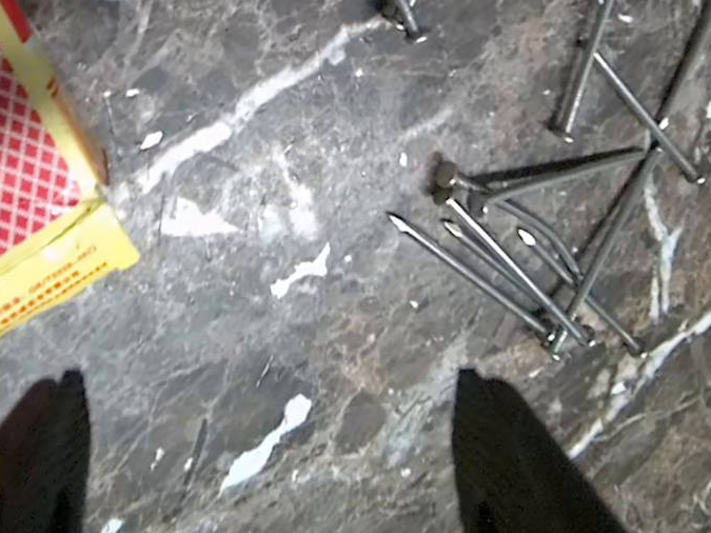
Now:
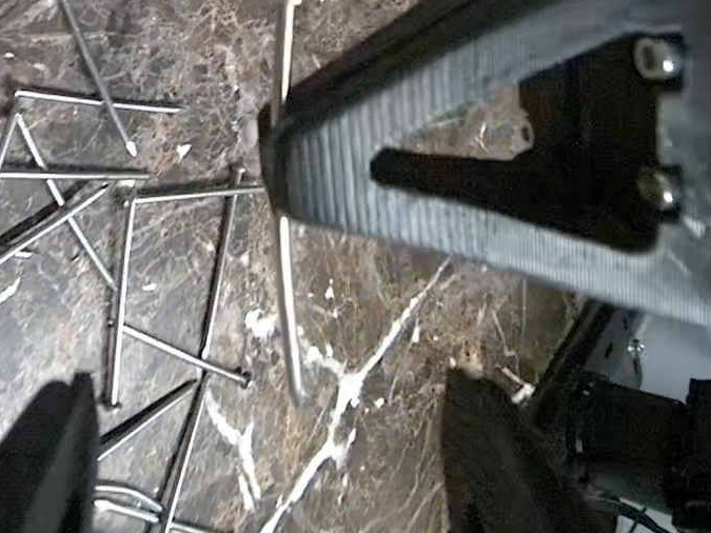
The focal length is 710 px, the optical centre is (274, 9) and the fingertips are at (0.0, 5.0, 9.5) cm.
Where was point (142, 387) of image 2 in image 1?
[590, 130]
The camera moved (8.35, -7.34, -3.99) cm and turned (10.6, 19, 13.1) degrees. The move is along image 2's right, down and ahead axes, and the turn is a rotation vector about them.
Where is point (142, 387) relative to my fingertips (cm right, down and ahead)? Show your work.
Same point in image 1: (590, 130)
Lens distortion: small
Without the rotation = (590, 130) rotated by (-10.6, -19, -13.1) degrees = (376, 207)
Shift in x = 376 - 142 = 234 px
Pixels from centre = 376 - 274 = 102 px
Depth = (focal length · move right - pixels from centre · move ahead) / shift = (710 · 8.35 - 102 · (-3.99)) / 234 = (5928.5 - (-406.98)) / 234 = 6335.48 / 234 = 27.1 cm
Right of the camera ≈ -5.0 cm
Down from the camera ≈ 13.5 cm
From the fingertips = (right, down, depth) - fingertips = (-5.0, 13.5, 27.1) - (0.0, 5.0, 9.5) = (-5.0, 8.5, 17.6) cm
Between the fingers? no
